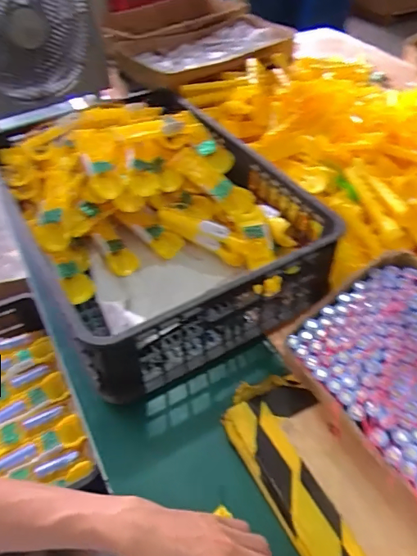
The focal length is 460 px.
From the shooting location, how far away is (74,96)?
1190mm

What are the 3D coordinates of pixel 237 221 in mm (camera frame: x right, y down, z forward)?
(51, -100, 810)

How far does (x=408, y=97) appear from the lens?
3.821ft

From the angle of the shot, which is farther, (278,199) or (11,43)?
(11,43)

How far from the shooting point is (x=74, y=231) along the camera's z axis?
77.5cm

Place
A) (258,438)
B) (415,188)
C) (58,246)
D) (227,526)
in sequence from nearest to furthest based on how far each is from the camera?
(227,526) → (258,438) → (58,246) → (415,188)

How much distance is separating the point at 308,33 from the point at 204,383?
55.28 inches

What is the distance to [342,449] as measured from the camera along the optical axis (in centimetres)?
55.4

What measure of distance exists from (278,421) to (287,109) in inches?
26.45

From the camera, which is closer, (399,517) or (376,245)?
(399,517)

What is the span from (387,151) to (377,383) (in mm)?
512

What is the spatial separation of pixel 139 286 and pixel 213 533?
416 mm

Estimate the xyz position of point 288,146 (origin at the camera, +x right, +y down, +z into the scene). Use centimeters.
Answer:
(15.2, -24.9, 86.6)

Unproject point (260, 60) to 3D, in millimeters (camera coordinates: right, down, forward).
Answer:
(121, -505, 1063)

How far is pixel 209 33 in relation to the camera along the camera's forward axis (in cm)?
118.6

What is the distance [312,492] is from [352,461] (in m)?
0.06

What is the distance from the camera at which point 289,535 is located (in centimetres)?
49.9

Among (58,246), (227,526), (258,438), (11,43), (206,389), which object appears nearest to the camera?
(227,526)

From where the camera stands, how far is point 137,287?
2.487 ft

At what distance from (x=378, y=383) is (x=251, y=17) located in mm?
1078

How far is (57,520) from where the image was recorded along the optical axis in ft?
1.42

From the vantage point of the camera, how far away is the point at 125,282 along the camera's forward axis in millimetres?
769

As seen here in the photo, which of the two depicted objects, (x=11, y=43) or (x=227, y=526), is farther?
(x=11, y=43)
